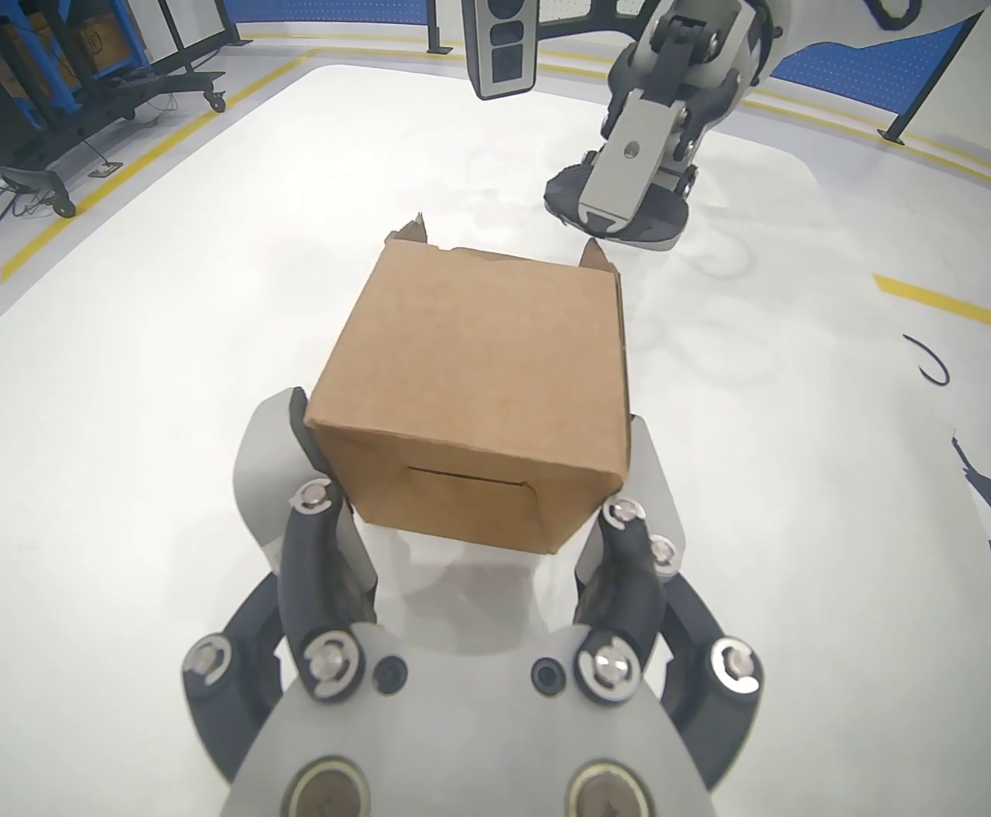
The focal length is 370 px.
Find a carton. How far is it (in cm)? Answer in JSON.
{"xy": [481, 357], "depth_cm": 10.0}
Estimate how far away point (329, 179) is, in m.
0.29
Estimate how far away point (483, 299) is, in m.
0.11
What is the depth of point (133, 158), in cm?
153.1
